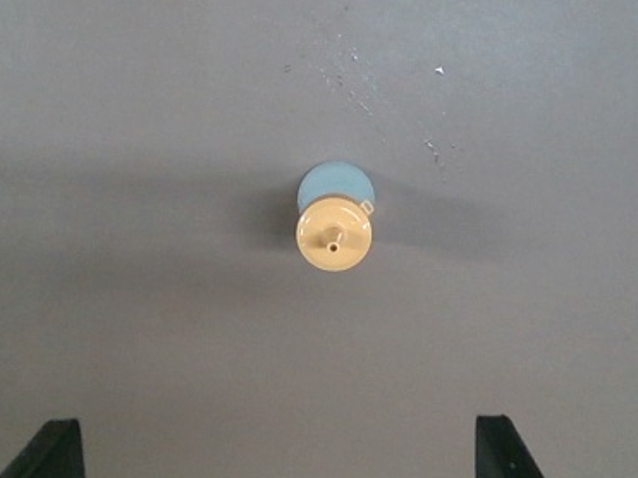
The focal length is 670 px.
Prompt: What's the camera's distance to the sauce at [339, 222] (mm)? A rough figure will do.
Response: 462 mm

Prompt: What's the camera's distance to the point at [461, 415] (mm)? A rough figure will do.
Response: 667 mm

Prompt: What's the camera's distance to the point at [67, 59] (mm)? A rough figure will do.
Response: 604 mm

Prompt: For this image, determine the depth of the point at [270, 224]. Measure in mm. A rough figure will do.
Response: 631 mm

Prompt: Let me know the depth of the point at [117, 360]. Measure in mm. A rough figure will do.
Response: 667 mm

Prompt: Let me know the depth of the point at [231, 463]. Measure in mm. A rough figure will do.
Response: 687 mm

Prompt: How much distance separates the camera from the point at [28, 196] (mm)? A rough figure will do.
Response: 634 mm

